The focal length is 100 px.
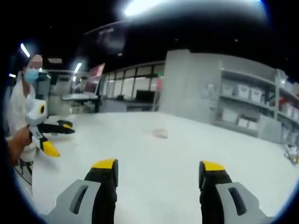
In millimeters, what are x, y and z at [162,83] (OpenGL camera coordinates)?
(203, 954, -2858)

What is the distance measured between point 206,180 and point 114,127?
46.8 centimetres

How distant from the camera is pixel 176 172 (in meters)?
0.215

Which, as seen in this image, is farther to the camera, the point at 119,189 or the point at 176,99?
the point at 176,99

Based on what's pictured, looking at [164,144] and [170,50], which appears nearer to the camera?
[164,144]

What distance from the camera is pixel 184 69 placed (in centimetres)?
254.1

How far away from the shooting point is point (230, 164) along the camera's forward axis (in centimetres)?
24.1

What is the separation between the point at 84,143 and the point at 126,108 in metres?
2.082

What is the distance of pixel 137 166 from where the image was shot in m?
0.220

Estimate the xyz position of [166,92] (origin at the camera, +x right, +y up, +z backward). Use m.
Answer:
(0.319, 0.667, -2.817)

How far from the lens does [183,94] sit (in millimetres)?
2627

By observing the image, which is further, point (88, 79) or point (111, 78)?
point (111, 78)

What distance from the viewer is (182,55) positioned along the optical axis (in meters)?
2.504

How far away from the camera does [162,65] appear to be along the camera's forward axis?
360.6cm

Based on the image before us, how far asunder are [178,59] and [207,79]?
105.5 centimetres

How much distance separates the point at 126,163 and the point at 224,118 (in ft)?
7.575

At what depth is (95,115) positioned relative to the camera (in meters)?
0.590

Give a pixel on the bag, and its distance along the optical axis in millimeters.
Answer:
[159, 134], 449 millimeters
